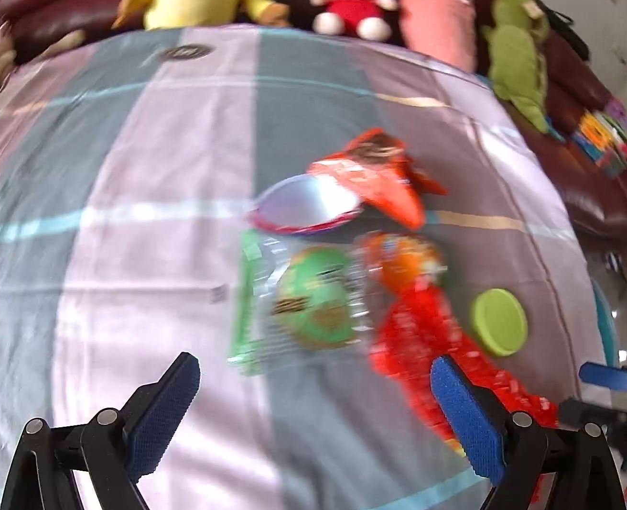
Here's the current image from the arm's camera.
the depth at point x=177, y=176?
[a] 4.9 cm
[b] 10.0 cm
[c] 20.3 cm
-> c
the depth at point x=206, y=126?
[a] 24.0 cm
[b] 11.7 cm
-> a
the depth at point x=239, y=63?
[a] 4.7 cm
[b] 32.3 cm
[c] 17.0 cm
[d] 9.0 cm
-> b
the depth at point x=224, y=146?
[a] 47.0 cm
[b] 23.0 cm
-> b
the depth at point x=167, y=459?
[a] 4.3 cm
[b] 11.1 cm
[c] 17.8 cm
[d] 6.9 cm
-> b
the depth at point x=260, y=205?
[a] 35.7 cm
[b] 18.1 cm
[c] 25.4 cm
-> b
